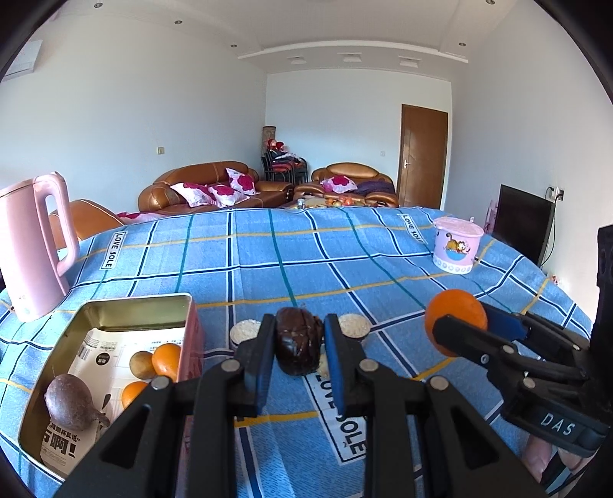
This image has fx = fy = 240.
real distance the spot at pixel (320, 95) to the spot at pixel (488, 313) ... 4.65m
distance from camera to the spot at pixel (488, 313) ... 0.12m
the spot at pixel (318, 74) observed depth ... 3.37m
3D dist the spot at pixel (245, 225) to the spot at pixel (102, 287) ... 0.28m
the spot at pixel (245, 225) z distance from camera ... 0.42m
